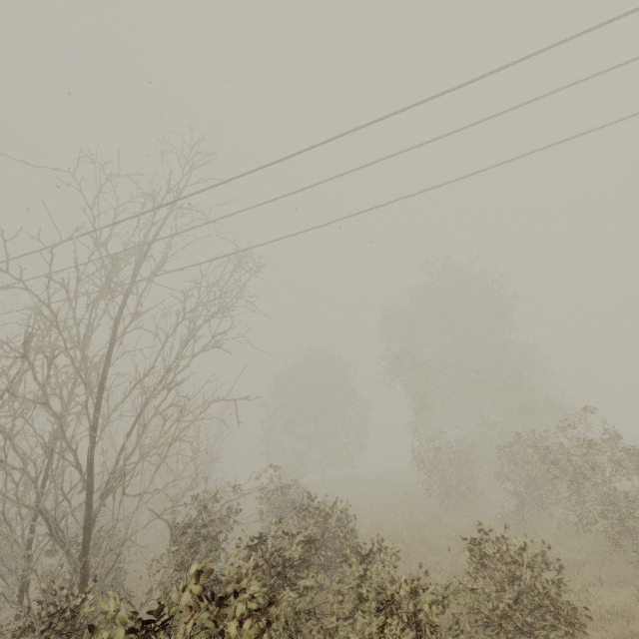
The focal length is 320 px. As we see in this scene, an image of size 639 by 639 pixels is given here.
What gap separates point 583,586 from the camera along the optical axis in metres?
8.28

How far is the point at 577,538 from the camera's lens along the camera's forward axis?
37.5 feet

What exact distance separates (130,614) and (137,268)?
28.4 feet

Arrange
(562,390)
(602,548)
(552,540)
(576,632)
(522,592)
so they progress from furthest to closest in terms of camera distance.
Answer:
(562,390), (552,540), (602,548), (576,632), (522,592)

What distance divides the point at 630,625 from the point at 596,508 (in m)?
4.01

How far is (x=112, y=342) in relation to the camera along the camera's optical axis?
8477mm

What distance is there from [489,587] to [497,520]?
9489 millimetres

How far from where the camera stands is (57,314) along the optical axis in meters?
6.73

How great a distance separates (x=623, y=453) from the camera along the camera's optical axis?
364 inches

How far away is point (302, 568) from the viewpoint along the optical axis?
6809mm

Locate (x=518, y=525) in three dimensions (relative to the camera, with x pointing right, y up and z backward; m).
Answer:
(7.65, -7.92, -12.27)

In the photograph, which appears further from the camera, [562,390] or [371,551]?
[562,390]

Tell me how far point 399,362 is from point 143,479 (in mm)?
17975

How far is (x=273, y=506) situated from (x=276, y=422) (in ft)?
72.6

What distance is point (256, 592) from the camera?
369 cm

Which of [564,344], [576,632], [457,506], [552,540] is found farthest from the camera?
[564,344]

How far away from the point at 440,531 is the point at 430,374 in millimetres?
11514

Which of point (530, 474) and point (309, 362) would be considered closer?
point (530, 474)

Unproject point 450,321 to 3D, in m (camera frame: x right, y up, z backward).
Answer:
(10.72, -0.20, -26.08)

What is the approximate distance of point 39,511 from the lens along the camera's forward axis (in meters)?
6.47
